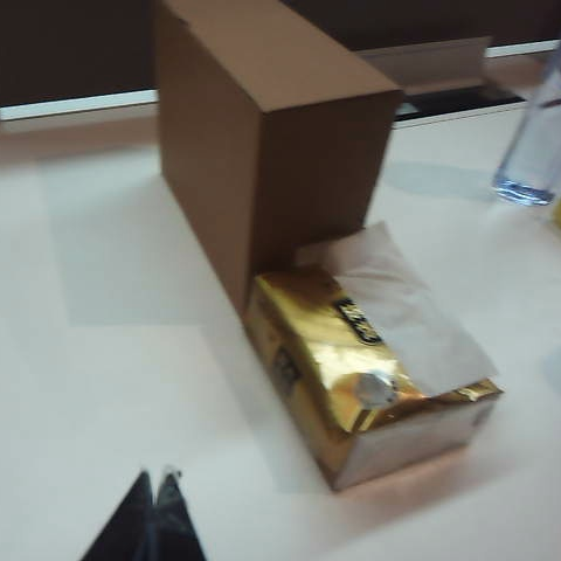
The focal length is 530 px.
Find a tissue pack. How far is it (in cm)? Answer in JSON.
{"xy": [365, 417], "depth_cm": 28.2}
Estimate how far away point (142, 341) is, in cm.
39.0
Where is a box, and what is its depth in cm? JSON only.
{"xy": [276, 117], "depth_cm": 29.5}
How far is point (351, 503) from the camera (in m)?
0.305
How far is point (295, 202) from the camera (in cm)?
34.0
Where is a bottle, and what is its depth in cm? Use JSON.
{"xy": [528, 175], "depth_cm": 52.3}
